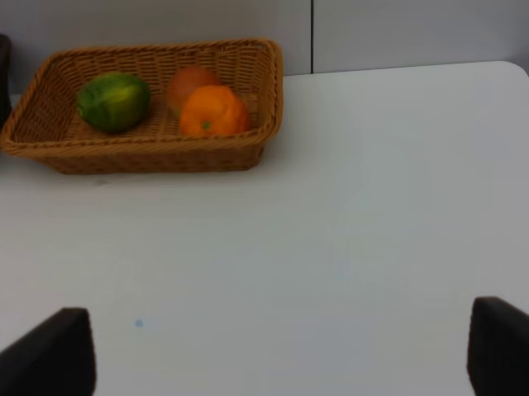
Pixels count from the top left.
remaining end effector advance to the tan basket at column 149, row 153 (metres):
0.40
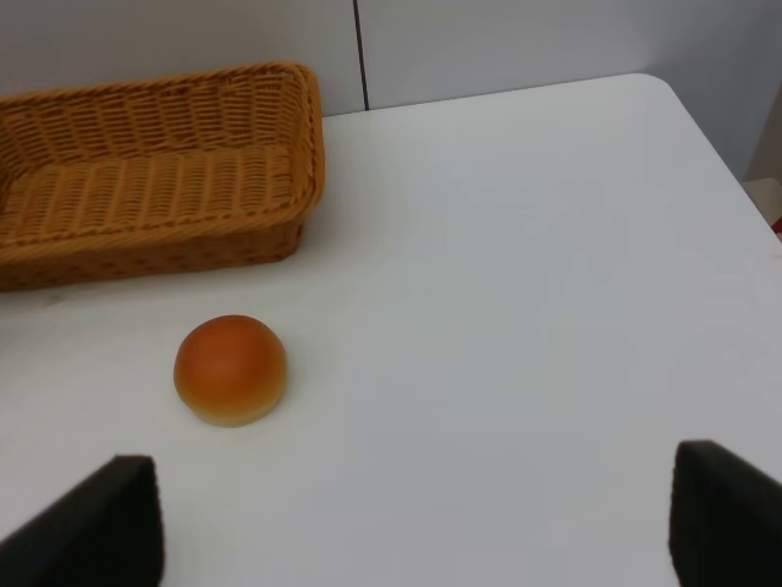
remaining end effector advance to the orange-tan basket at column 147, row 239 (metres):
0.36
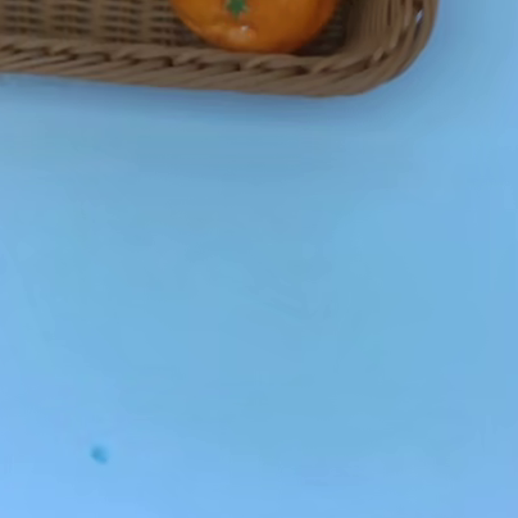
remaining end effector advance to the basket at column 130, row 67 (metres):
0.24
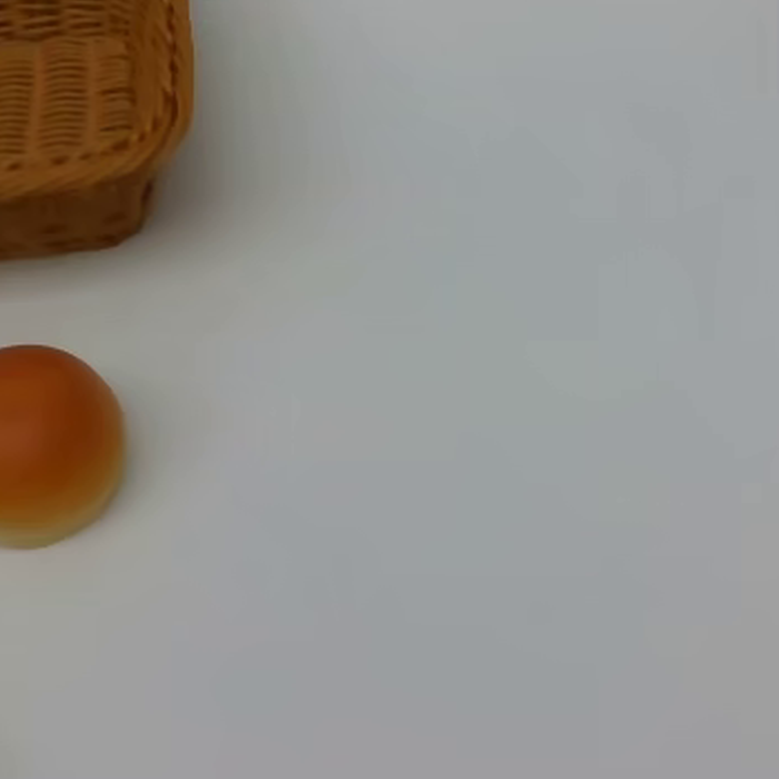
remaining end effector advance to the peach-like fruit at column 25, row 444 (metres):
0.28
